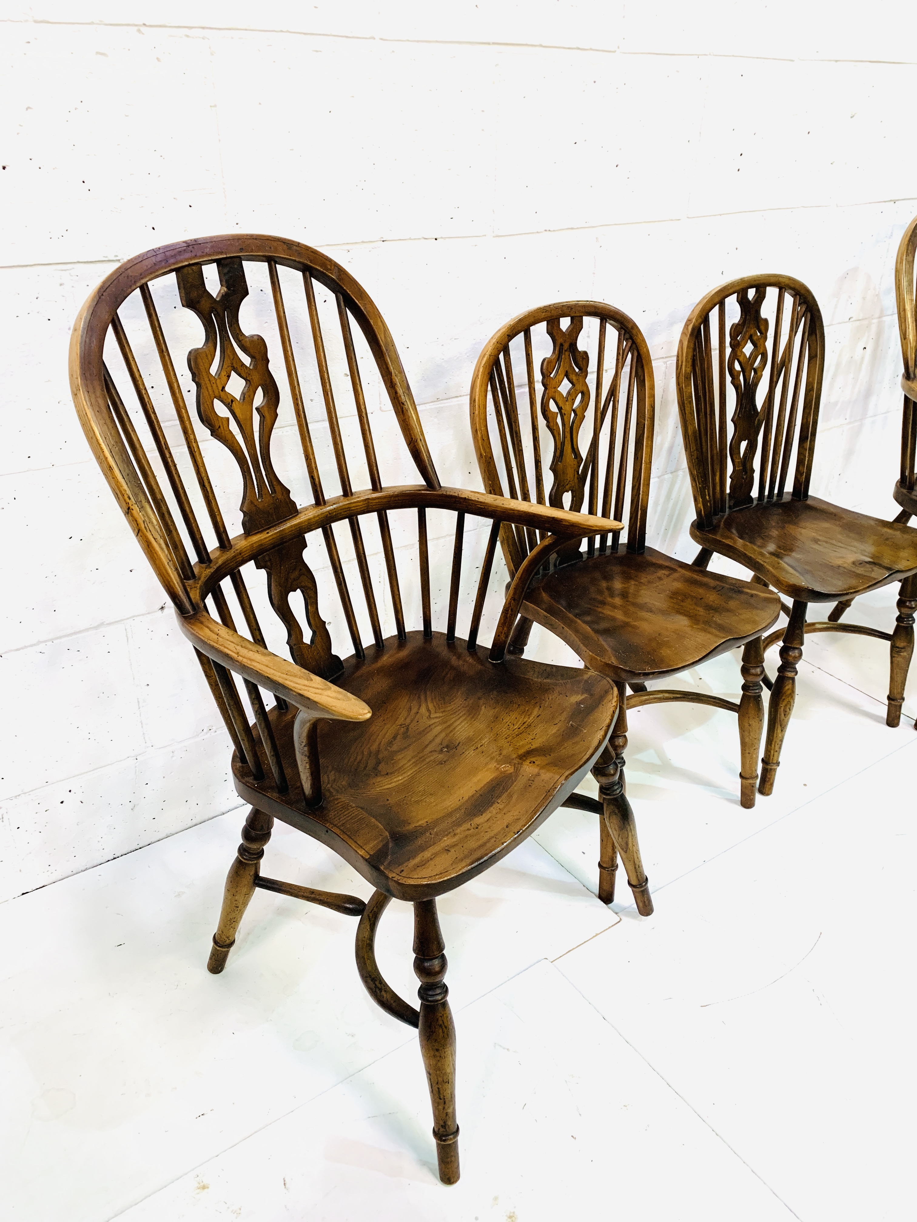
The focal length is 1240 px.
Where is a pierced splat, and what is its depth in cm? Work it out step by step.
Position in the image: (256, 446)
Endpoints: (197, 266), (314, 673)
Size in the image = √((314 − 197)² + (673 − 266)²) = 423 px
Real size ≈ 56.1 cm
Depth = focal length × real size / size in the image = 1240 × 56.1 / 423 = 164.5 cm
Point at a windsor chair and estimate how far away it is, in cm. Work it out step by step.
Position in the image: (407, 689)
Endpoints: (180, 242), (451, 1180)
Size in the image = √((451 − 180)² + (1180 − 242)²) = 976 px
Real size ≈ 129.7 cm
Depth = focal length × real size / size in the image = 1240 × 129.7 / 976 = 164.8 cm
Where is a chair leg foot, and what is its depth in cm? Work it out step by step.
Position in the image: (437, 1034)
Endpoints: (424, 899), (451, 1183)
Size in the image = √((451 − 424)² + (1183 − 899)²) = 285 px
Real size ≈ 34.4 cm
Depth = focal length × real size / size in the image = 1240 × 34.4 / 285 = 149.7 cm
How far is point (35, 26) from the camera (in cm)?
151.4
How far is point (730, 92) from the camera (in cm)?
214.2
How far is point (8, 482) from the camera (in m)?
1.717
